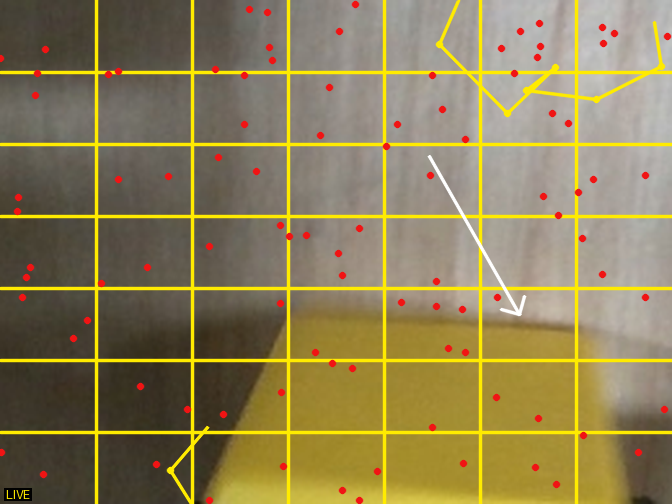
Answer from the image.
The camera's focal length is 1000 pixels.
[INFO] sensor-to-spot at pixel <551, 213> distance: 5.8 inches.
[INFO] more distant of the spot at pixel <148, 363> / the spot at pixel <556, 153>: The spot at pixel <148, 363>.
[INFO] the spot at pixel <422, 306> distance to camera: 6.2 inches.
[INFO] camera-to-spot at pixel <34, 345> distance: 7.1 inches.
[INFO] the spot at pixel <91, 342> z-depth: 7.0 inches.
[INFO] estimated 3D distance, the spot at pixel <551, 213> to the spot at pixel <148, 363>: 2.9 inches.
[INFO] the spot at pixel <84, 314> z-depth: 7.0 inches.
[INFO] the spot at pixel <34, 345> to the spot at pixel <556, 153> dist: 3.7 inches.
